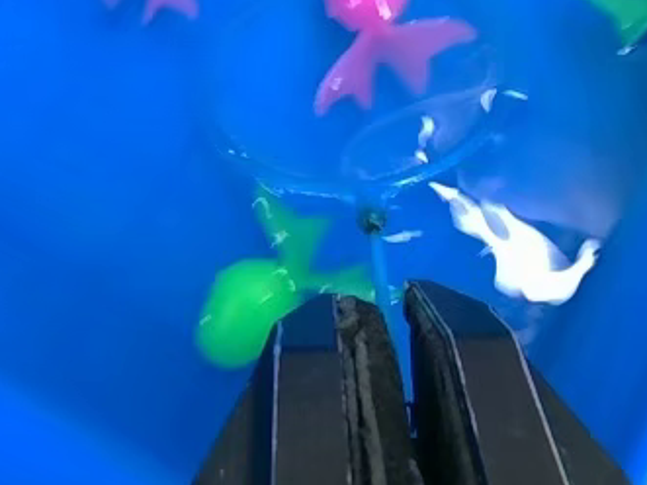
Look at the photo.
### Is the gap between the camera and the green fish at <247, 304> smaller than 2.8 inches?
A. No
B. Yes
A. No

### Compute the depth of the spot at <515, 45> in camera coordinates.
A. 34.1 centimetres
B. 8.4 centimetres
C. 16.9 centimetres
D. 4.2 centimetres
C. 16.9 centimetres

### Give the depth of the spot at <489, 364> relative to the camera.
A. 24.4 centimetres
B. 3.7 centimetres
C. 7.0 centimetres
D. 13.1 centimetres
C. 7.0 centimetres

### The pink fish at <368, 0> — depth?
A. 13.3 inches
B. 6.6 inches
B. 6.6 inches

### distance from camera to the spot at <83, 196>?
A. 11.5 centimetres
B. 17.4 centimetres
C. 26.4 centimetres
B. 17.4 centimetres

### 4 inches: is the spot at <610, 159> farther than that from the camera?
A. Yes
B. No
A. Yes

